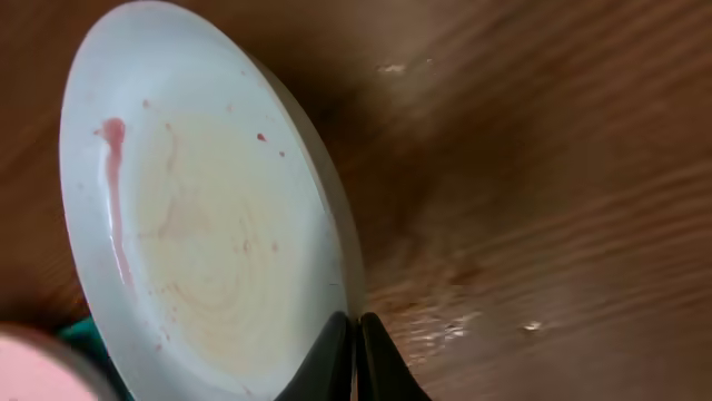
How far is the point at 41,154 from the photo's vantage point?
28.0cm

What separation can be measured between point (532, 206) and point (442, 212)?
0.159ft

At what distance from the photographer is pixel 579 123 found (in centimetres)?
18.2

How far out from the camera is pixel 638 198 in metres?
0.184

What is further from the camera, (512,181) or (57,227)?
(57,227)

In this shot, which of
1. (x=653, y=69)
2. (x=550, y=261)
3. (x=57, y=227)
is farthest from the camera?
(x=57, y=227)

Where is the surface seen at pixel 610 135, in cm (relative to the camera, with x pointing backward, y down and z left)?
(-18.0, -3.2, -13.0)

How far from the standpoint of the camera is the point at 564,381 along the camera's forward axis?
0.219 m

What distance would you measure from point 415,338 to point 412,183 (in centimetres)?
10.5

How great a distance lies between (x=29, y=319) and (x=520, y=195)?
0.442 metres

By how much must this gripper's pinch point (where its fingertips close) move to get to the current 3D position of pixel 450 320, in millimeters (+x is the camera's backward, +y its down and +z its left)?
(-134, 42, -62)

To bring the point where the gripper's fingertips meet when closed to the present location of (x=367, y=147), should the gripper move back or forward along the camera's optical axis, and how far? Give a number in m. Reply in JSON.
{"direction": "forward", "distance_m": 0.118}

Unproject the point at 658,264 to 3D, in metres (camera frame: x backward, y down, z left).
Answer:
(-0.189, 0.035, -0.162)

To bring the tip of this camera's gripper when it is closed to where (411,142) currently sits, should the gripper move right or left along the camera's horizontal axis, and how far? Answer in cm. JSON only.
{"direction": "right", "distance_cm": 3.3}

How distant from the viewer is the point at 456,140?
0.199 m

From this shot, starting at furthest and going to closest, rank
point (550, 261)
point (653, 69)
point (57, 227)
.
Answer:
point (57, 227), point (550, 261), point (653, 69)

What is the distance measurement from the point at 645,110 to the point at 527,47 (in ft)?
0.211

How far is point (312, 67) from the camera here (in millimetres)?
208

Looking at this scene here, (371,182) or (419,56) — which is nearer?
(419,56)

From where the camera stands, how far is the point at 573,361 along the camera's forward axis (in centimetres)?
21.5

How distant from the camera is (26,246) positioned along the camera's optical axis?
315mm

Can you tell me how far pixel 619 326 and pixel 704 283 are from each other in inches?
1.81

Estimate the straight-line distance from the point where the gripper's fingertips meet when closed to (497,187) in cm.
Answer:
13.9

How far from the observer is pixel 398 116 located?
0.668 feet

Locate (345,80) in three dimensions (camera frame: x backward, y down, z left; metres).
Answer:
(-0.205, -0.067, 0.004)

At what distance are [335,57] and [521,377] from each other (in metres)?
0.226
